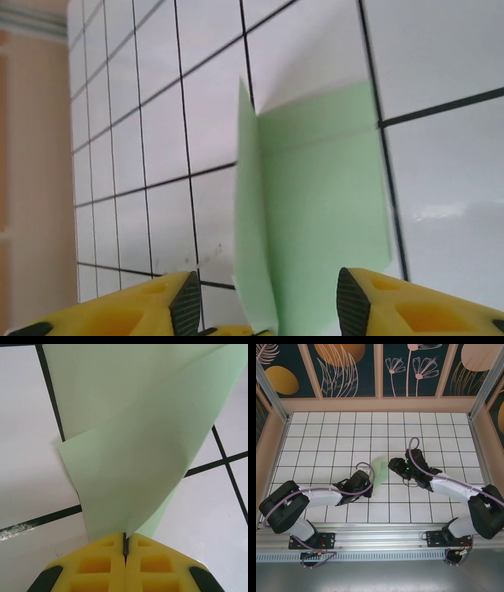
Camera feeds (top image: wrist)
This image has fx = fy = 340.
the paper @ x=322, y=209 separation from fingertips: 13 cm
